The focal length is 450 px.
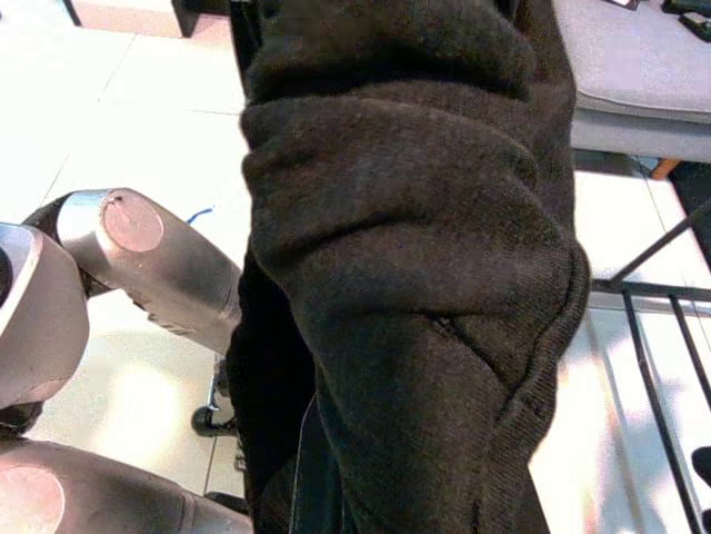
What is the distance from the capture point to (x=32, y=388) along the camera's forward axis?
30.1cm

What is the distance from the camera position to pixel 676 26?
106.8 cm

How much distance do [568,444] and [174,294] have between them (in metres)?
0.777

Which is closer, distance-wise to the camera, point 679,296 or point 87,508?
point 87,508

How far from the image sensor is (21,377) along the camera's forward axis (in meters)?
0.284

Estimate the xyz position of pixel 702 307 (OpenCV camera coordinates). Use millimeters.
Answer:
(784, 98, 1010)

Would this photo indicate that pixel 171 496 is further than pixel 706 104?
No

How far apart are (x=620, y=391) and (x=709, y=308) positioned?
0.324 meters

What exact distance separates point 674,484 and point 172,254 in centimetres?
94.9

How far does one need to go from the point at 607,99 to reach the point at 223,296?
0.905m

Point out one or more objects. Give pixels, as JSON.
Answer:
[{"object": "dark cloth", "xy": [410, 278]}]

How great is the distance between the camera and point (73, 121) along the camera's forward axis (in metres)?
1.118

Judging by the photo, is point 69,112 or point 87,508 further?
point 69,112

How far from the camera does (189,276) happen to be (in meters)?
0.427

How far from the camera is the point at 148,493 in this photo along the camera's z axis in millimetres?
378

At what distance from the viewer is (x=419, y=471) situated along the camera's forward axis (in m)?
0.062

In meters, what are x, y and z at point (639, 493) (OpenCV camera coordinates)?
(0.512, 0.412, 0.808)

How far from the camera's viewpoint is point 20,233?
0.290 meters
